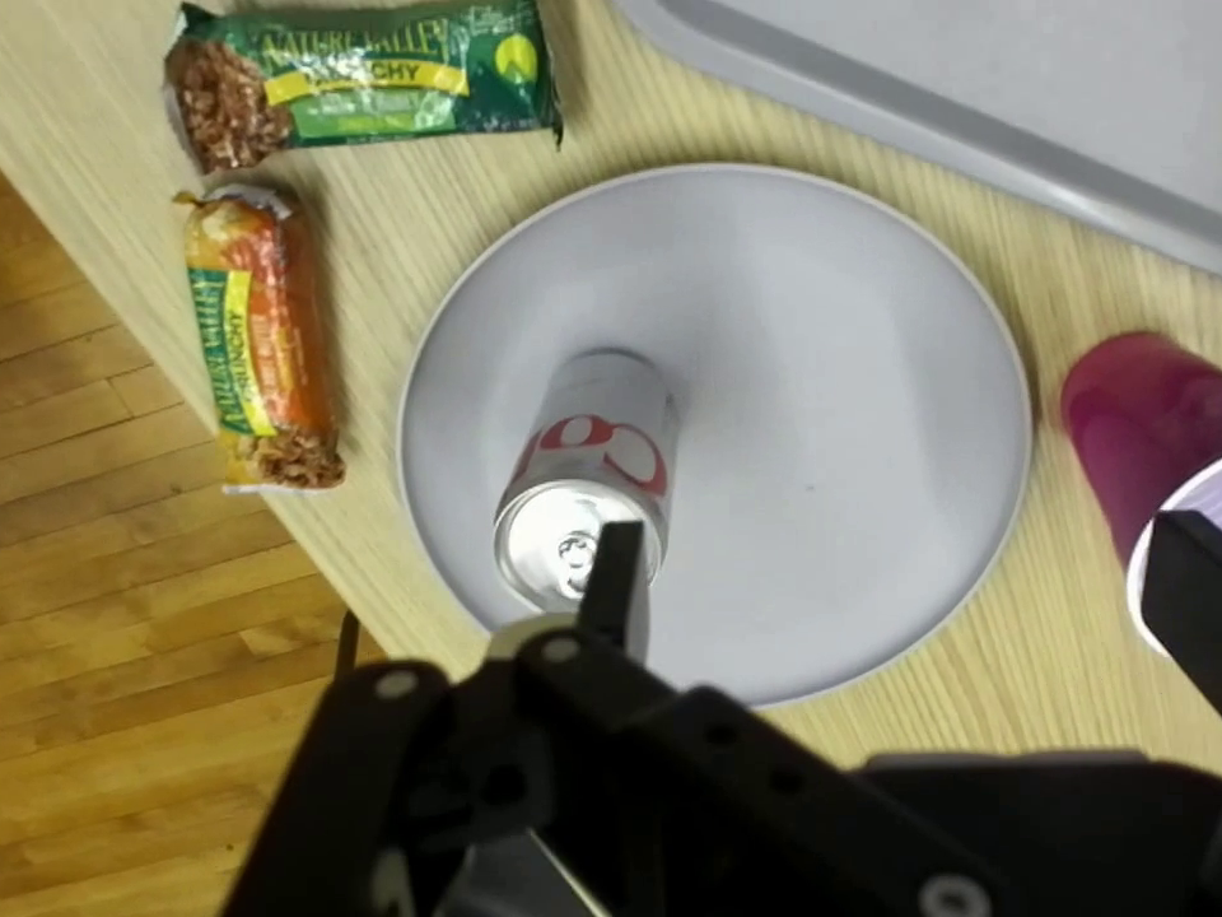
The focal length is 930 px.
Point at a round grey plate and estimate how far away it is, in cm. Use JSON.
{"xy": [843, 483], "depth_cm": 40.9}
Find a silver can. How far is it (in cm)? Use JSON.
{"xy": [600, 440], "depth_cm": 31.8}
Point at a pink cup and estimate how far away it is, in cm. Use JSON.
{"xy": [1152, 422], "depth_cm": 31.8}
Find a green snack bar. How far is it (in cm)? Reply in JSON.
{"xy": [385, 82], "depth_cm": 30.3}
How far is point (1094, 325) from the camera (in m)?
0.377
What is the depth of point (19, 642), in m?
1.433
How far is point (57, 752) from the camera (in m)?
1.550
